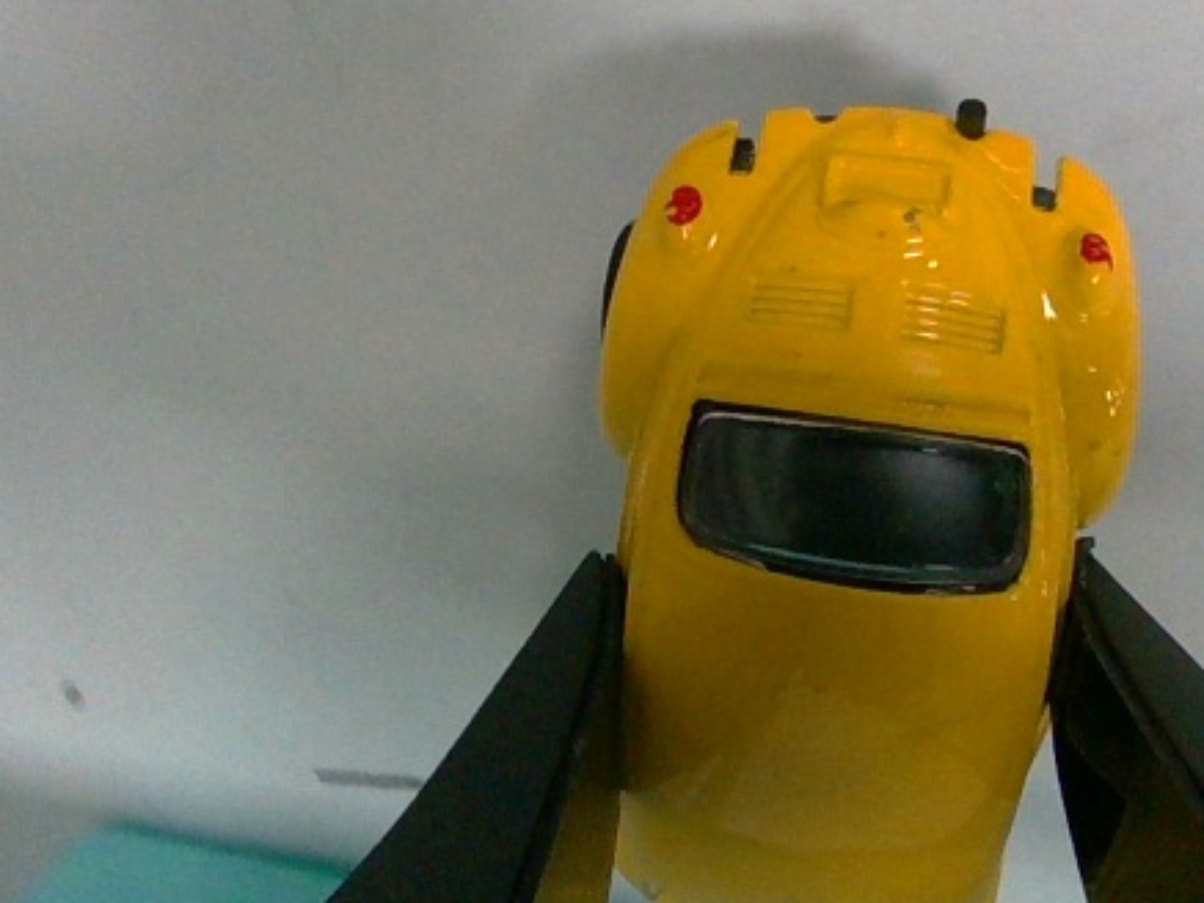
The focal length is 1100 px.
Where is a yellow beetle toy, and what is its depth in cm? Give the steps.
Pixel: (866, 513)
Edge pixels: (624, 525), (1081, 525)
Apparent size = 1081 - 624 = 457 px
Physical size ≈ 3.5 cm
Depth = focal length * physical size / apparent size = 1100 * 3.5 / 457 = 8.4 cm
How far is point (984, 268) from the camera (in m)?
0.083
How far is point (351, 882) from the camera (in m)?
0.063
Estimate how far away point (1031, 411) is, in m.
0.082
